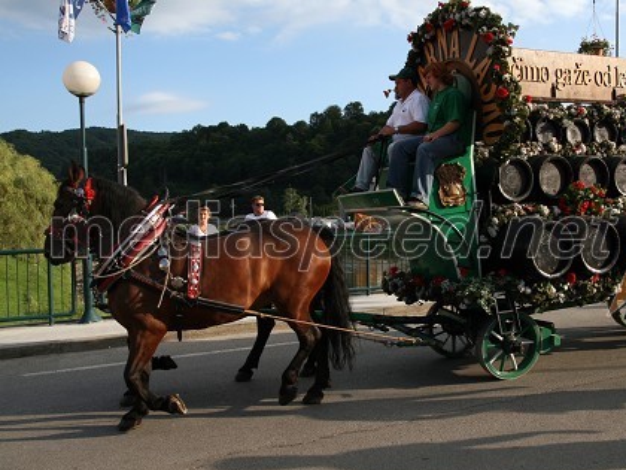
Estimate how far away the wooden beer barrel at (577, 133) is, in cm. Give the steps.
Endpoints: (562, 131), (590, 131)
Real size ≈ 28.9 cm
Size in the image = 590 − 562 = 28 px
Focal length ≈ 750 px
Distance = focal length × real size ÷ size in the image = 750 × 28.9 ÷ 28 = 774.1 cm
